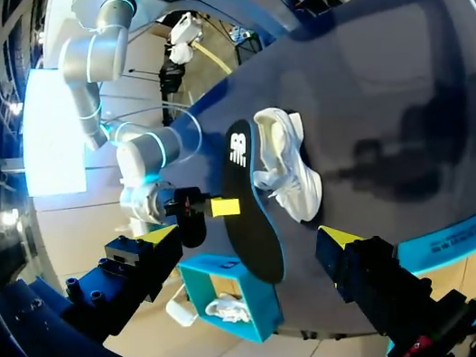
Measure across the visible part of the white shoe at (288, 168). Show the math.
True size ~ 23.8 cm
Edge pixels: (288, 114), (288, 211)
Size in the image = 211 - 114 = 97 px
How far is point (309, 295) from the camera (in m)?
0.460
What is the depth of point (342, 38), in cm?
38.8
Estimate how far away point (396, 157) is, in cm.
33.3
